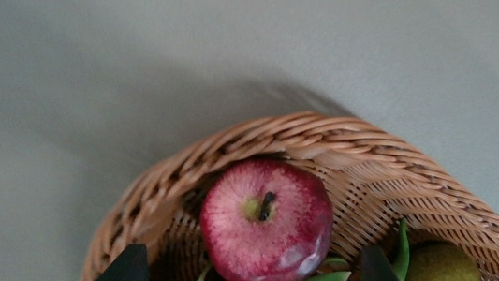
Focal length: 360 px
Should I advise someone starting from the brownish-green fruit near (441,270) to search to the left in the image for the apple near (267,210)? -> Yes
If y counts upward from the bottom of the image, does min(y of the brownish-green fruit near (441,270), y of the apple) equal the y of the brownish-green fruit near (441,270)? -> Yes
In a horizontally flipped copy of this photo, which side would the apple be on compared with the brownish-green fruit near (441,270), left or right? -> Right
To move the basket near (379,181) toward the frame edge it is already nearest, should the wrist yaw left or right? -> Left
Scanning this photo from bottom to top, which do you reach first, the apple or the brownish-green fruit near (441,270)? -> The brownish-green fruit
